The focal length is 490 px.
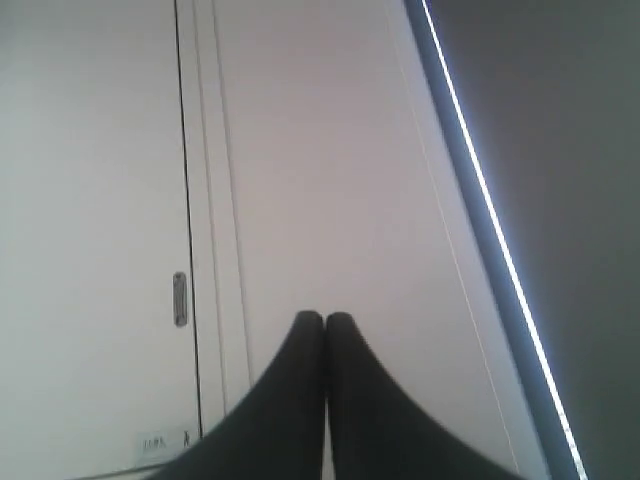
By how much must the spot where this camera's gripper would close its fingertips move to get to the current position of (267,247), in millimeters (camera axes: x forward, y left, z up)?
(1040, 123, -34)

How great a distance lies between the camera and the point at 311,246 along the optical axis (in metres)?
1.188

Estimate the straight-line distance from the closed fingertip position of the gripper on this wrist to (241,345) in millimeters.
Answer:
1020

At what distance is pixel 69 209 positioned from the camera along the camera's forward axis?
43.04 inches

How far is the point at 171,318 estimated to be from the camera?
1087 mm

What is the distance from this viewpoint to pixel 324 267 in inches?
46.50

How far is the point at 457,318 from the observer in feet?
3.960

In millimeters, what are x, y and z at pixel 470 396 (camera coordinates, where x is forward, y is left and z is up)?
(1143, -349, -410)

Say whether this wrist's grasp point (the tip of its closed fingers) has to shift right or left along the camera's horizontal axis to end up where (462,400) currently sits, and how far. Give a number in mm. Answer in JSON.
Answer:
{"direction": "right", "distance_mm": 327}

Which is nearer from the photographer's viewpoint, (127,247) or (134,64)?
(127,247)

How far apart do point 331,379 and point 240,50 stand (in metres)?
1.323

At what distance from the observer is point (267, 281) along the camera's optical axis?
114.0 centimetres

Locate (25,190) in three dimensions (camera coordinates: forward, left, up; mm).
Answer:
(1081, 638, 61)

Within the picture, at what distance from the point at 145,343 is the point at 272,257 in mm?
330

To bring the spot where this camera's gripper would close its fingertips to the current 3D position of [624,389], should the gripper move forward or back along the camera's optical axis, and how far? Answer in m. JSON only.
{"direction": "forward", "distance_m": 0.816}

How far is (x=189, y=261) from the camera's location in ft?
3.678

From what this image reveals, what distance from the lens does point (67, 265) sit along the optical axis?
3.482 feet

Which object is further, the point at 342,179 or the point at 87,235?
the point at 342,179

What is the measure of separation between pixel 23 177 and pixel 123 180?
0.203 meters

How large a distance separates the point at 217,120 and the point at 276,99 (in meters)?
0.166

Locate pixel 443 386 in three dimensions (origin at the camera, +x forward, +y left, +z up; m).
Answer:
(1.142, -0.287, -0.387)

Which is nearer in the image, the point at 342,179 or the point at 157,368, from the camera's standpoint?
the point at 157,368

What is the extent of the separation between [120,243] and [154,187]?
150 mm

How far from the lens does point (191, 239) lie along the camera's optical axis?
3.732ft

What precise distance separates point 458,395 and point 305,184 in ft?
2.013
